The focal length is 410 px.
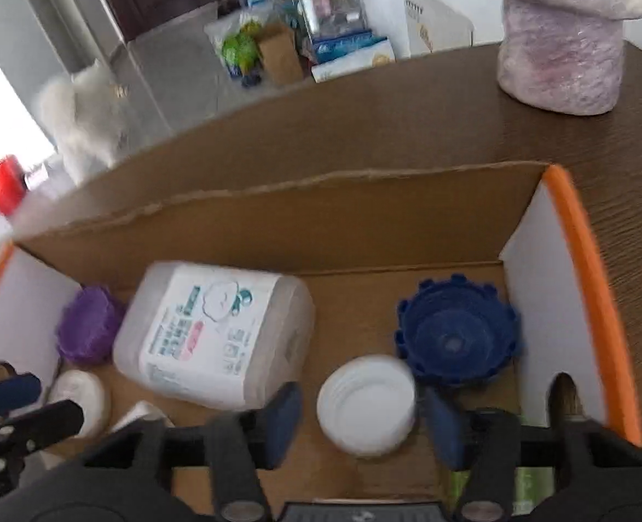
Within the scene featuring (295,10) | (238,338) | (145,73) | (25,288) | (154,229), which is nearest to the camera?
(238,338)

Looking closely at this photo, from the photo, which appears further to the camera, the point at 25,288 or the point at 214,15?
the point at 214,15

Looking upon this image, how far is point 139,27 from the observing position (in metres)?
3.567

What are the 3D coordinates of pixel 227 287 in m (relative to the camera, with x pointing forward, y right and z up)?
(0.176, -0.041, -0.011)

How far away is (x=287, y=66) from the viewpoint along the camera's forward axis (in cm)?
185.0

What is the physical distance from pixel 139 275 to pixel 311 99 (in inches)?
8.33

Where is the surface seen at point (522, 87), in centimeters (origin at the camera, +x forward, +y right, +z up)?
(27.1, 15.3, 14.0)

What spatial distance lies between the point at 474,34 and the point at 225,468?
3.164 ft

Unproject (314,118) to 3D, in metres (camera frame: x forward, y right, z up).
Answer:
(0.322, -0.007, 0.118)

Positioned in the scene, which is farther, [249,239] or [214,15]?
[214,15]

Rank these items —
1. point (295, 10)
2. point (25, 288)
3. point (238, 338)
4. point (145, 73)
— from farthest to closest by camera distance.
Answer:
point (145, 73)
point (295, 10)
point (25, 288)
point (238, 338)

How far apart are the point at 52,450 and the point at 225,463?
0.215 metres

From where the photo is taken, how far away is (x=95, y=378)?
0.212 m

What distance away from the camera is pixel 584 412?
0.346 feet

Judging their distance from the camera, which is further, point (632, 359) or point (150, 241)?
point (150, 241)

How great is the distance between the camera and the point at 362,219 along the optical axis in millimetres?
181

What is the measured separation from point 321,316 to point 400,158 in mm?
129

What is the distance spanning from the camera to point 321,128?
1.018 feet

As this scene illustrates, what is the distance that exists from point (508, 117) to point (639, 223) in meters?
0.128

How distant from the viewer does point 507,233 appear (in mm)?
177

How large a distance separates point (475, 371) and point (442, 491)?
0.053 m

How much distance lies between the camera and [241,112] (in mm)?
359

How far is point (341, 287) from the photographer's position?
0.690 feet
